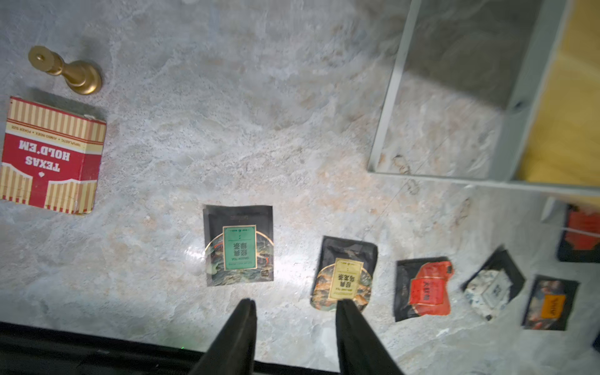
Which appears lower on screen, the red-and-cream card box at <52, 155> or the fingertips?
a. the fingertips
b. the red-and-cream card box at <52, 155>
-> a. the fingertips
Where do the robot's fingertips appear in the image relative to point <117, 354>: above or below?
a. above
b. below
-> a. above
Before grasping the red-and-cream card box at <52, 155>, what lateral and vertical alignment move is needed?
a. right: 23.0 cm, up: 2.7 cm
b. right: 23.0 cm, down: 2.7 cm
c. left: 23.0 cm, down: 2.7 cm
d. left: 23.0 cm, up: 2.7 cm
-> d. left: 23.0 cm, up: 2.7 cm
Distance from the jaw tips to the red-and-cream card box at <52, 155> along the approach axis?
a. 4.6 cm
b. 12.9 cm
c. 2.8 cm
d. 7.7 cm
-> b. 12.9 cm
